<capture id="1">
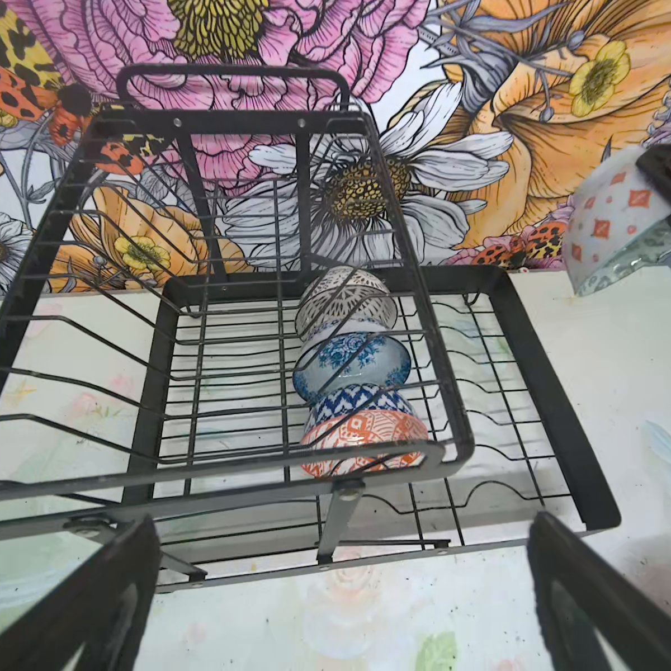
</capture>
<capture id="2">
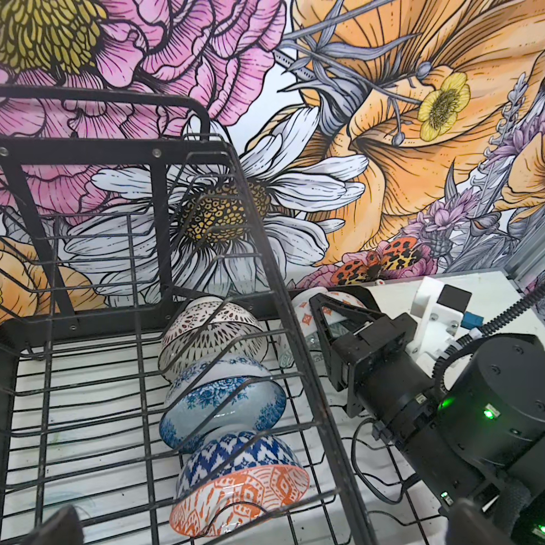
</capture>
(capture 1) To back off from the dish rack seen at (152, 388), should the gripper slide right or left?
Right.
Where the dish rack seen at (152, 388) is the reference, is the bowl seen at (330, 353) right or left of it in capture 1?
Right.
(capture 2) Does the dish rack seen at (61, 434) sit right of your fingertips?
No.
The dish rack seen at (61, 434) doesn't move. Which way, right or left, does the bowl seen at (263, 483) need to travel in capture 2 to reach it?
Left.
